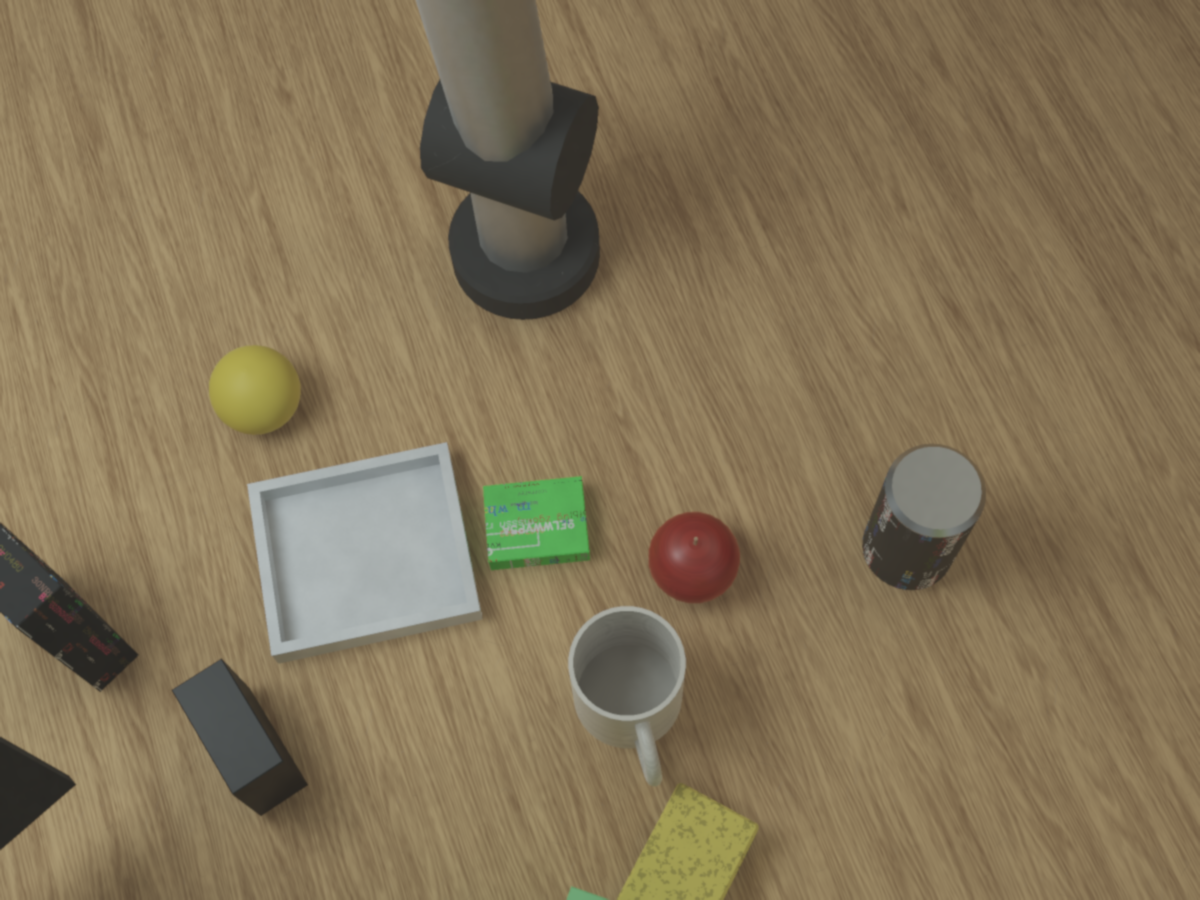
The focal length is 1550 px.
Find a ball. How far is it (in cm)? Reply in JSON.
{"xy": [254, 389], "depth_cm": 112.1}
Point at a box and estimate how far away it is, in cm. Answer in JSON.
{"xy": [239, 738], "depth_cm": 100.3}
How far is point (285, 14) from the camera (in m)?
1.327
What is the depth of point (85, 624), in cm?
101.8
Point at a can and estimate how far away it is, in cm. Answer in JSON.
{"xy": [923, 516], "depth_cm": 100.9}
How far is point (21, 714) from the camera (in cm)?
109.7
